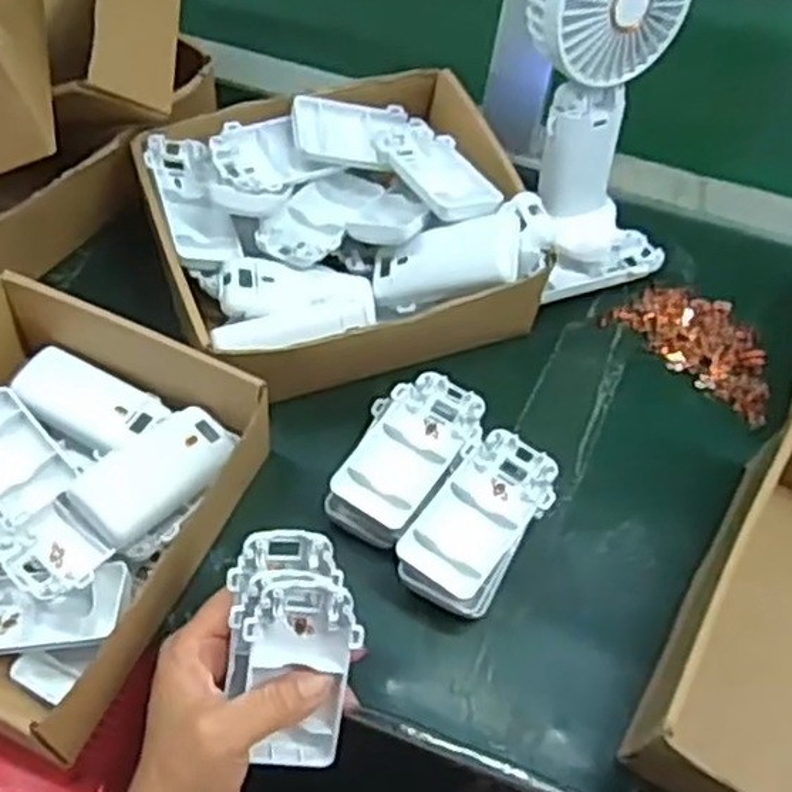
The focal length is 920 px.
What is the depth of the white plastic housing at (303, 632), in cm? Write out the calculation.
Edges: (294, 529), (294, 769)
True size ≈ 11.1 cm
Apparent size = 769 − 529 = 240 px
Distance = focal length × true size / apparent size = 920 × 11.1 / 240 = 42.5 cm
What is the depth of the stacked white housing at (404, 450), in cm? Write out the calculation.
Edges: (457, 385), (340, 528)
True size ≈ 10.3 cm
Apparent size = √((457 − 340)² + (528 − 385)²) = 185 px
Distance = focal length × true size / apparent size = 920 × 10.3 / 185 = 51.2 cm
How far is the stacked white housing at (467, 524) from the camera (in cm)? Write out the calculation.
Edges: (521, 440), (423, 600)
True size ≈ 10.1 cm
Apparent size = √((521 − 423)² + (600 − 440)²) = 188 px
Distance = focal length × true size / apparent size = 920 × 10.1 / 188 = 49.4 cm
